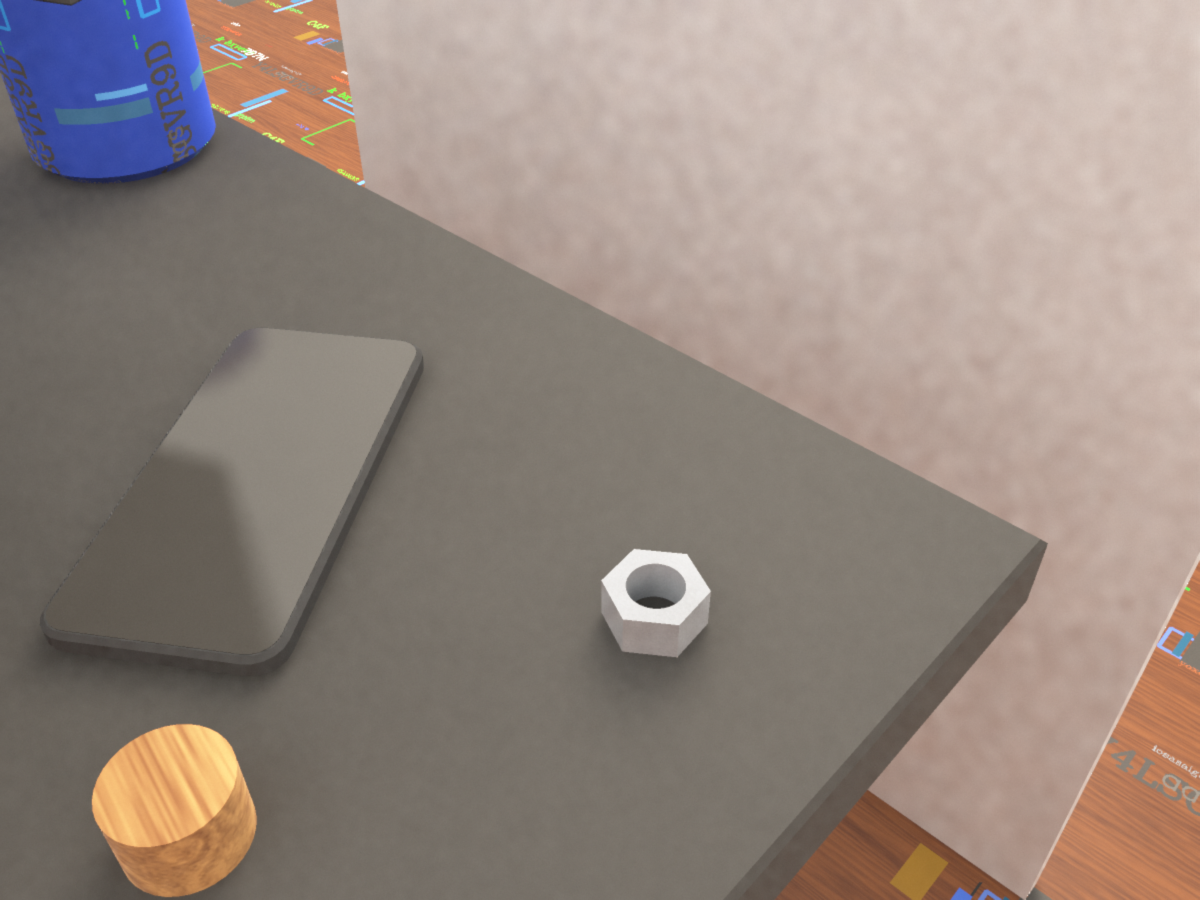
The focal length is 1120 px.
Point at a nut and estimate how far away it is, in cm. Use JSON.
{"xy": [655, 582], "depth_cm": 31.4}
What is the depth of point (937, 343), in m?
0.69
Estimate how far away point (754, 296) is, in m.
0.78
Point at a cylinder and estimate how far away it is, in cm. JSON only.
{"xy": [175, 810], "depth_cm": 24.4}
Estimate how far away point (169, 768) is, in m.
0.25
